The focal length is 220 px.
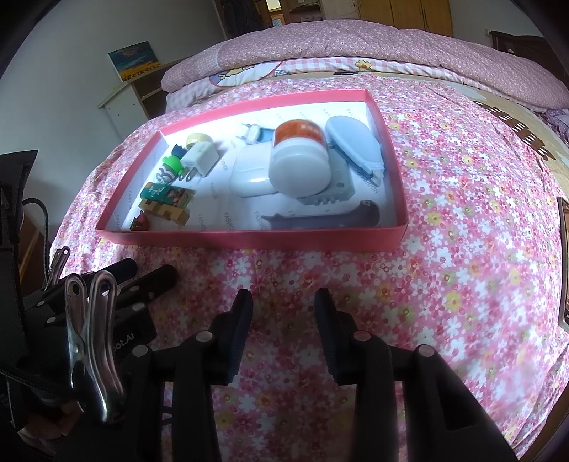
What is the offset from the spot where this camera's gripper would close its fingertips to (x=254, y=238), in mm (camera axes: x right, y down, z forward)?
(-19, -37, 1)

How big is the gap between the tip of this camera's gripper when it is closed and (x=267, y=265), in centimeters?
2.6

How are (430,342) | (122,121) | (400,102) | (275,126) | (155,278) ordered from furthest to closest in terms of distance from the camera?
(122,121)
(400,102)
(275,126)
(155,278)
(430,342)

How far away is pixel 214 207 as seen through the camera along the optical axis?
0.178 metres

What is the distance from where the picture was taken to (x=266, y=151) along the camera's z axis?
0.165m

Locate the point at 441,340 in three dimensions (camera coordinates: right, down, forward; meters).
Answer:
(0.091, 0.059, 0.093)

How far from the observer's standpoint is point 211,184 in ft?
0.635

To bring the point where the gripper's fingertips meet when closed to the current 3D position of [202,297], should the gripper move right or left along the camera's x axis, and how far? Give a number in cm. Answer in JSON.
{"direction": "left", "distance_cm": 5.8}

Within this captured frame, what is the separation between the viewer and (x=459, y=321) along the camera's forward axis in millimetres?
94

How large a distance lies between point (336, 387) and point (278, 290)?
0.224ft

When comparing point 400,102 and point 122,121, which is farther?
point 122,121

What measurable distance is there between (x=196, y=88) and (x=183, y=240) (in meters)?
0.779

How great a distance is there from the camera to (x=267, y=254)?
14.5 centimetres

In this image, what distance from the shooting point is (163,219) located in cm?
18.8

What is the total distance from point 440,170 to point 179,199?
23.3 centimetres

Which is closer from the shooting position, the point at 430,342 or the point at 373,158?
the point at 430,342

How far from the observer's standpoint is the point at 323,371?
0.341ft

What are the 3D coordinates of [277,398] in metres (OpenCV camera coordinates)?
(-0.004, 0.091, 0.100)

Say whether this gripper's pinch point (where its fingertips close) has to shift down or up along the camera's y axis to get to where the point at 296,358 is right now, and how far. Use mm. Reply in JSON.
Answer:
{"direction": "down", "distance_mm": 31}

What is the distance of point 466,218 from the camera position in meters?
0.122

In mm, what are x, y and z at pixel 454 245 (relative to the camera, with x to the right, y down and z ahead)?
(116, 4, 117)

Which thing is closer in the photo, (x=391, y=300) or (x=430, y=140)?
(x=391, y=300)

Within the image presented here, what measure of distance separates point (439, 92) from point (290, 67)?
469mm

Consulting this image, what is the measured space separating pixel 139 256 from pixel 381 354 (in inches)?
8.23

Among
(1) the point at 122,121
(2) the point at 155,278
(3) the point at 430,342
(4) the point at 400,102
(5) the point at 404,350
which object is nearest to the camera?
(5) the point at 404,350

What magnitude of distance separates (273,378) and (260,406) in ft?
0.065

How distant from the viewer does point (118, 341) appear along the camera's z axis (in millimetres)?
70
